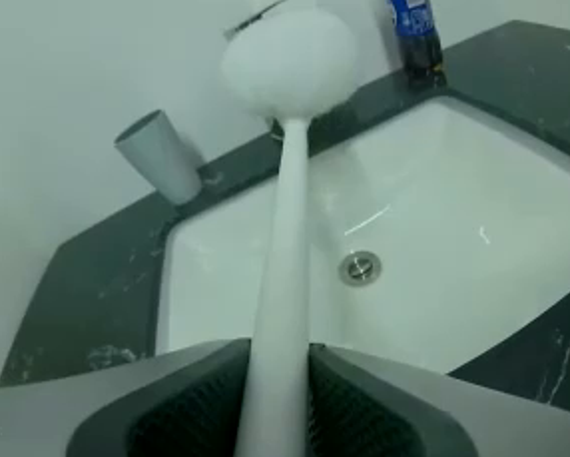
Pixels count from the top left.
Of point (164,82) and point (519,108), the shallower in depth is point (519,108).
Of point (70,330) and point (533,18), the shallower in depth is point (70,330).
Of point (266,390) and point (72,90), the shallower in depth is point (266,390).
Point (297,408) appears at a camera distance of 9.6 centimetres.
Going straight from point (519,108) to point (72,90) covers 68.9 centimetres.
